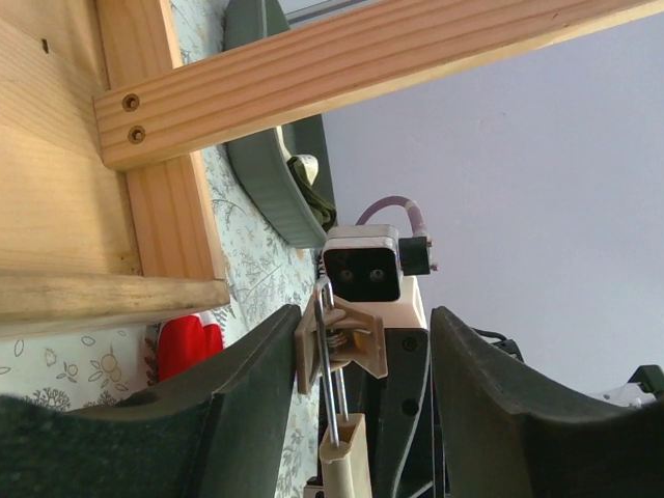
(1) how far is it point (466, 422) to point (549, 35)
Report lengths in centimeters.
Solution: 21.8 centimeters
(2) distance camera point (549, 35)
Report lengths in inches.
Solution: 8.8 inches
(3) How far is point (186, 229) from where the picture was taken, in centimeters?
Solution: 28.0 centimeters
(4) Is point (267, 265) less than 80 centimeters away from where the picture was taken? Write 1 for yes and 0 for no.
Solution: 1
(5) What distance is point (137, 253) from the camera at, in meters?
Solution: 0.286 meters
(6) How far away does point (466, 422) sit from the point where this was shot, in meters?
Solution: 0.086 meters
